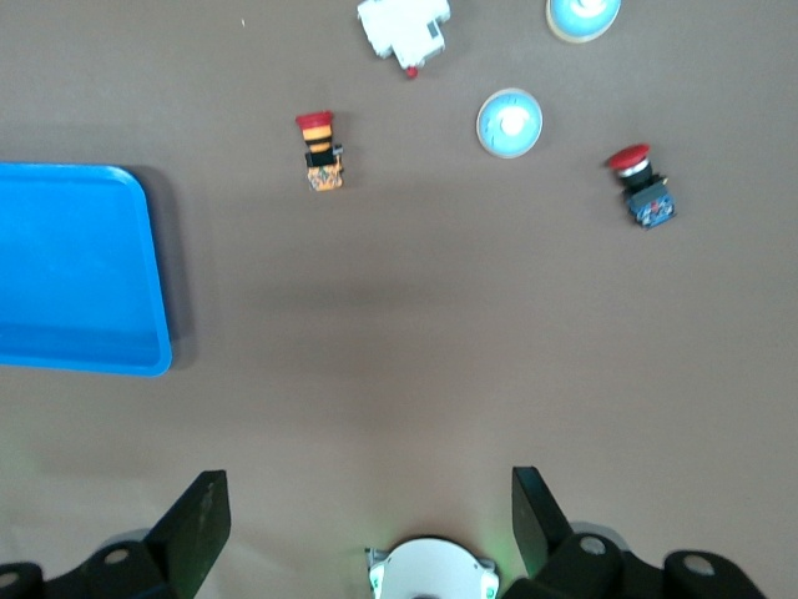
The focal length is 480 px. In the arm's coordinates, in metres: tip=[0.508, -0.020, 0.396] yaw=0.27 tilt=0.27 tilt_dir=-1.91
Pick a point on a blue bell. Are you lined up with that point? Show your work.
Blue bell: pixel (577, 21)
Where the gripper would land: (444, 237)
Error right in the picture ≈ 0.118 m
Error up in the picture ≈ 0.203 m
Picture right, in the arm's axes = (cos(yaw), sin(yaw)) = (cos(0.27), sin(0.27)) = (0.964, 0.267)
Picture up, in the arm's axes = (-sin(yaw), cos(yaw)) = (-0.267, 0.964)
Move = error right * picture right + error up * picture up = 0.118 * (0.964, 0.267) + 0.203 * (-0.267, 0.964) = (0.060, 0.227) m
Target = tip + move = (0.508, -0.020) + (0.060, 0.227) = (0.568, 0.207) m
Distance to move = sqrt(0.060^2 + 0.227^2) = 0.235 m
Lined up (within 0.02 m)? 0.235 >= 0.02, so no
